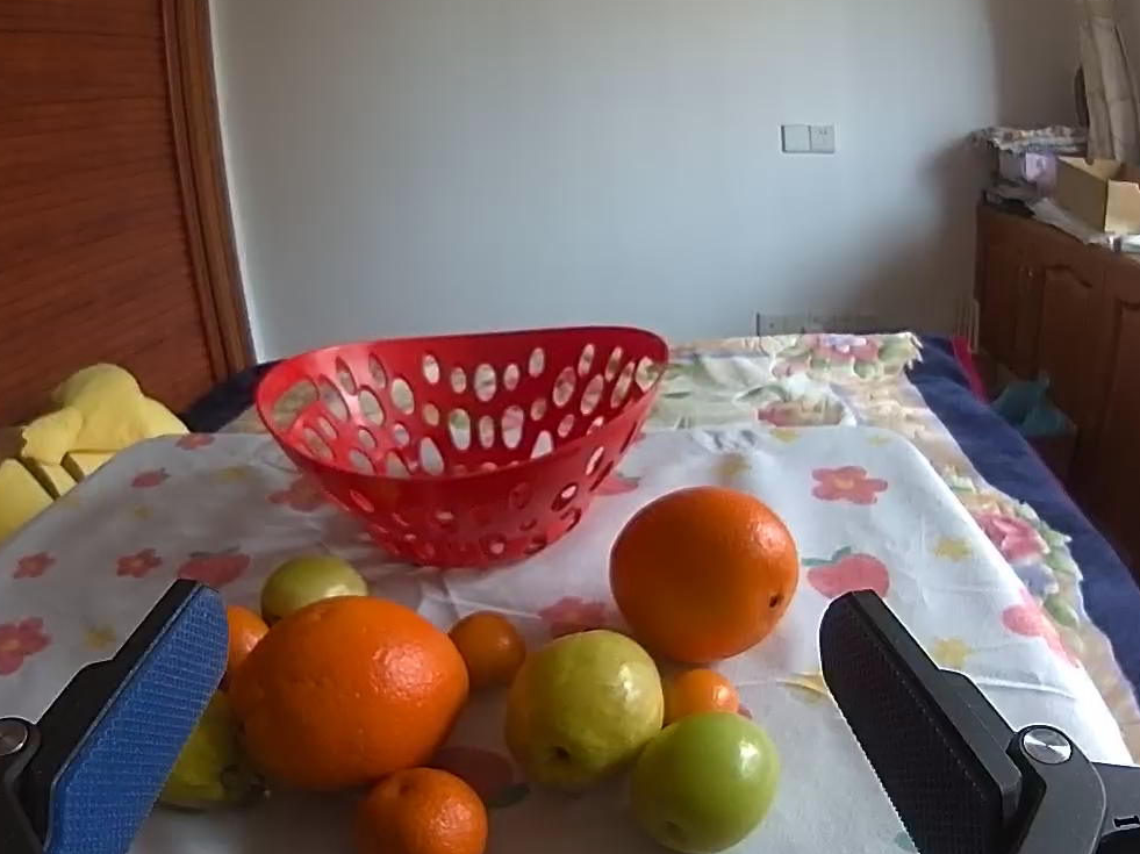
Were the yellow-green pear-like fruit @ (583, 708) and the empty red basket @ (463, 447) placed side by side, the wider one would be the empty red basket.
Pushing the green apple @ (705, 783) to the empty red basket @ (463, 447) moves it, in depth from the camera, farther
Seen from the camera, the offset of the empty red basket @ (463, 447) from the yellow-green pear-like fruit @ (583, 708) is 2.6 inches to the left, 2.4 inches up and 11.7 inches forward.
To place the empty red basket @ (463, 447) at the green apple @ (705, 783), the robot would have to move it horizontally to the right in the image.
